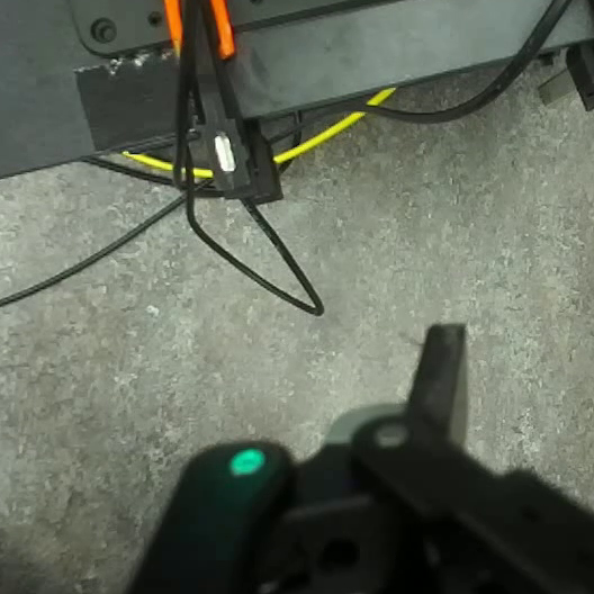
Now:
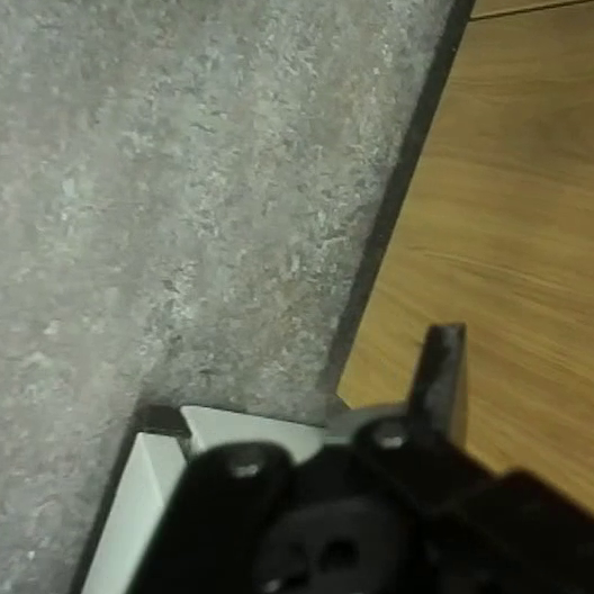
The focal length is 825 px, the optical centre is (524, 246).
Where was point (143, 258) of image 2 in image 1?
[496, 414]
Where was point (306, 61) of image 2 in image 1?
[573, 236]
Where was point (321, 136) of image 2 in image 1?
out of view
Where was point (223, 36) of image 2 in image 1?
[511, 238]
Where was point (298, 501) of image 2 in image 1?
on the gripper
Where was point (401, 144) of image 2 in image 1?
out of view
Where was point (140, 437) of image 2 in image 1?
hidden
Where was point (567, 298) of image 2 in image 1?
out of view
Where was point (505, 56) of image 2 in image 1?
out of view
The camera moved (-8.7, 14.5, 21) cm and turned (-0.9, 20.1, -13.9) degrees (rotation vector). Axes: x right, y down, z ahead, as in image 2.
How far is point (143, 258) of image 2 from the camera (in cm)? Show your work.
Match in image 1: (496, 414)
Lens distortion: small
Corrected for the turn = (496, 414) rotated by (0.9, -20.1, 13.9) degrees = (150, 365)
Disparity in y = 365 - 258 = 107 px
Pixels from centre = 365 - 246 = 119 px
Depth = (focal length × move down - pixels from centre × move ahead) / disparity = (825 × 14.5 - 119 × 21) / 107 = (11962.5 - 2499) / 107 = 9463.5 / 107 = 88.4 cm
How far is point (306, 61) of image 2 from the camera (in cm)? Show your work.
Match in image 1: (573, 236)
Lens distortion: small
Corrected for the turn = (573, 236) rotated by (0.9, -20.1, 13.9) degrees = (282, 199)
Disparity in y = 199 - 61 = 138 px
Pixels from centre = 199 - 246 = -47 px
Depth = (focal length × move down - pixels from centre × move ahead) / disparity = (825 × 14.5 - (-47) × 21) / 138 = (11962.5 - (-987)) / 138 = 12949.5 / 138 = 93.8 cm
